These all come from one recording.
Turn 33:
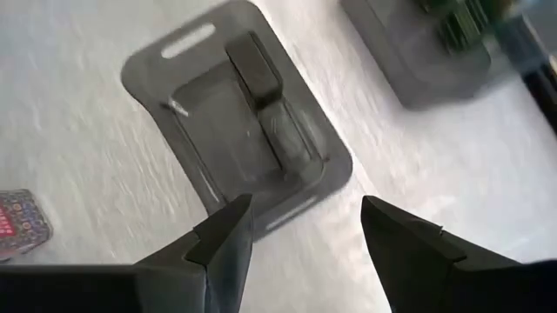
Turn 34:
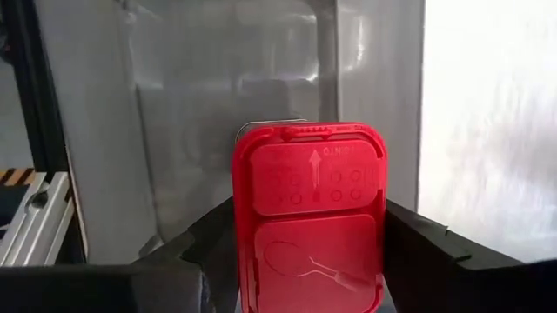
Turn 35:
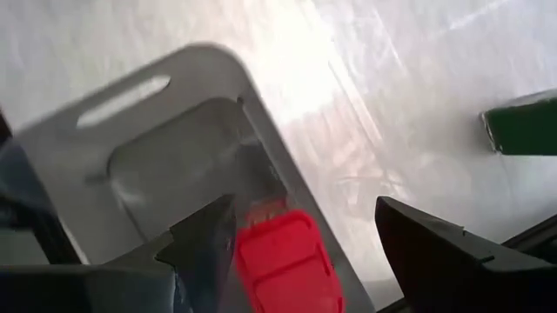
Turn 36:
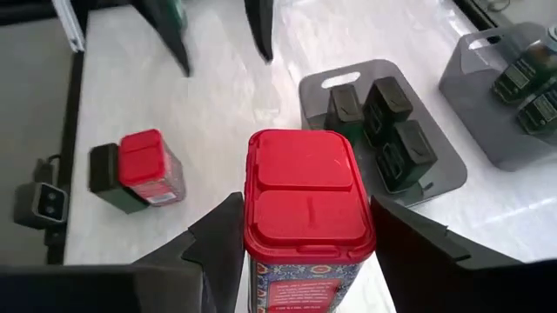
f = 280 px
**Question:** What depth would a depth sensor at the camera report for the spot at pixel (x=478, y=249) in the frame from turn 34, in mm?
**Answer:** ~64 millimeters

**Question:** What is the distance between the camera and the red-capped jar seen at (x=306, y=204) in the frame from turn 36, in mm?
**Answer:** ~97 millimeters

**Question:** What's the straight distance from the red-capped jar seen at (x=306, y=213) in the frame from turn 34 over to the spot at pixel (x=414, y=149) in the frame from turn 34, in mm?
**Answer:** ~130 millimeters

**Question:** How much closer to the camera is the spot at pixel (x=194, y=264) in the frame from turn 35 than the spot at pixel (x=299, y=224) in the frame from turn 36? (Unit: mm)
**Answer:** 26 millimeters

